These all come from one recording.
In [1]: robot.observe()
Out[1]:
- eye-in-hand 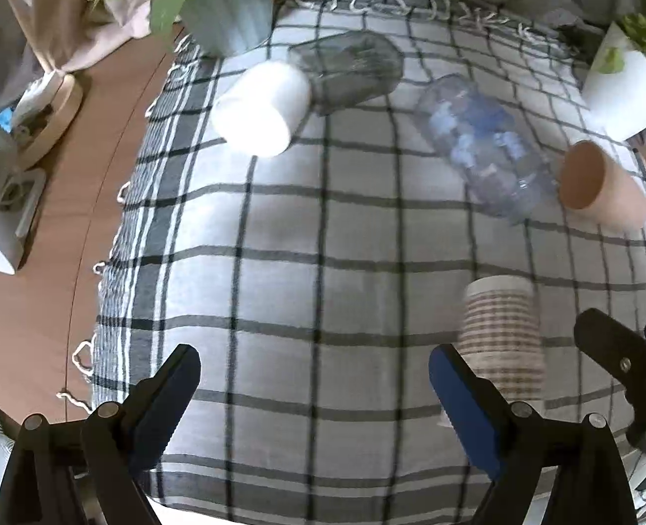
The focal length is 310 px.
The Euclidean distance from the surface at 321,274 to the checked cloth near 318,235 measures 3.1 cm.
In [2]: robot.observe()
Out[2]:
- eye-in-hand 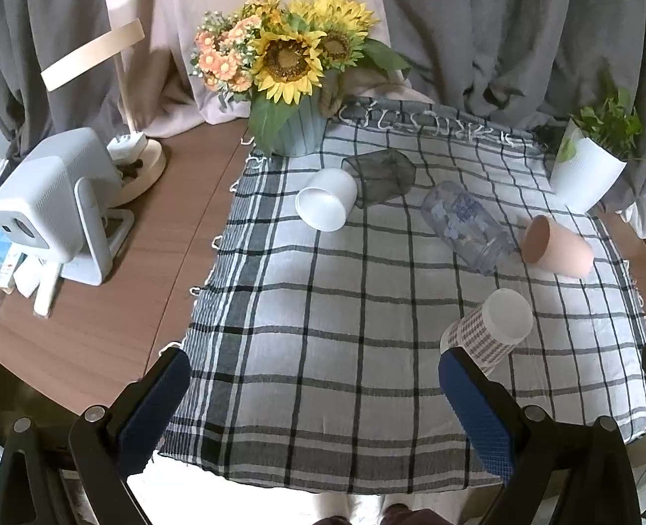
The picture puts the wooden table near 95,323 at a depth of 32.1 cm.
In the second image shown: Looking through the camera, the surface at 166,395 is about 8.1 cm away.
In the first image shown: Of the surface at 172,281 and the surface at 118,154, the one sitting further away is the surface at 118,154.
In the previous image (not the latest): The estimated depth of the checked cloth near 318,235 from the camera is 22.8 cm.
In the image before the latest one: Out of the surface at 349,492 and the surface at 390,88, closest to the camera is the surface at 349,492.
